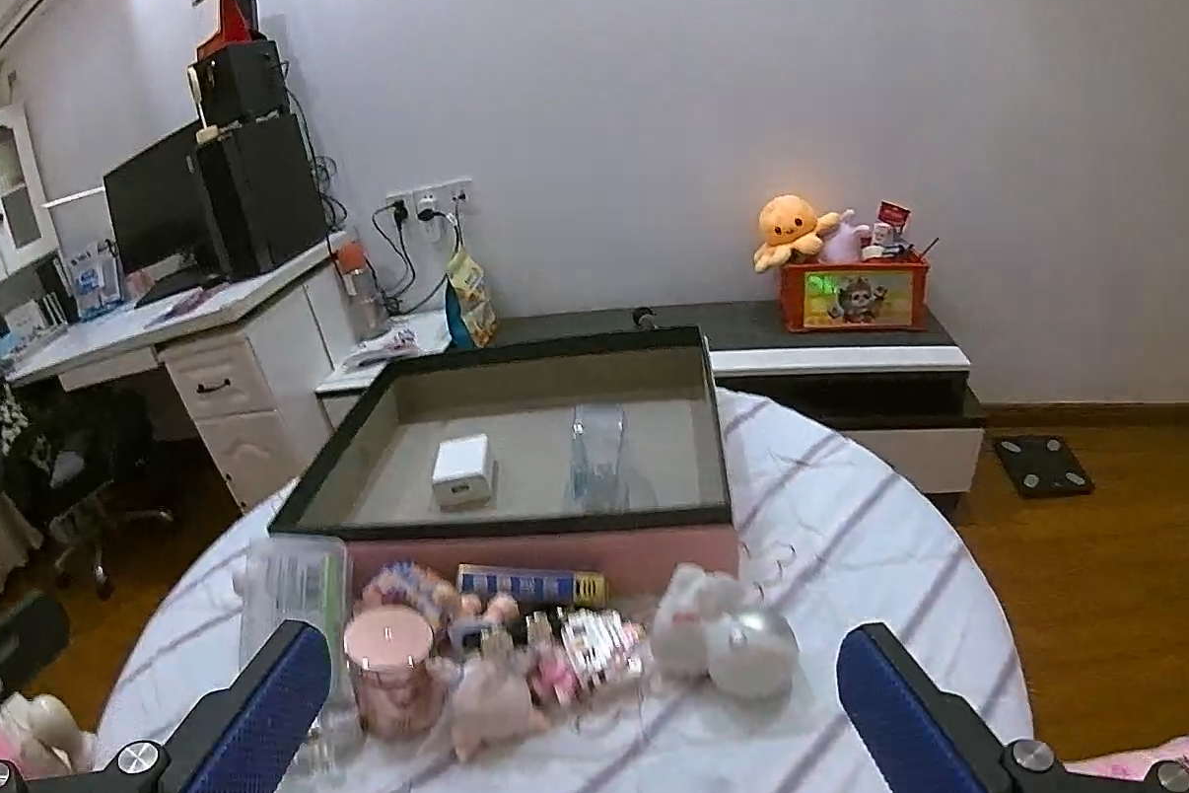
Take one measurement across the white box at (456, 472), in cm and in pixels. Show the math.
Real size ≈ 4.5 cm
Opposite edges: (432, 477), (495, 465)
Size in the image = √((495 − 432)² + (477 − 465)²) = 64 px
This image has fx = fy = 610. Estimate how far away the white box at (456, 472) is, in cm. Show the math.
Depth = focal length × real size ÷ size in the image = 610 × 4.5 ÷ 64 = 42.9 cm
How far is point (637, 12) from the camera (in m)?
1.107
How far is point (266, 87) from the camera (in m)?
1.147
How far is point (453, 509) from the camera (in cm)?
42.1
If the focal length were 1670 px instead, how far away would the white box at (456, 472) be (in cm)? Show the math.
Depth = focal length × real size ÷ size in the image = 1670 × 4.5 ÷ 64 = 117.4 cm
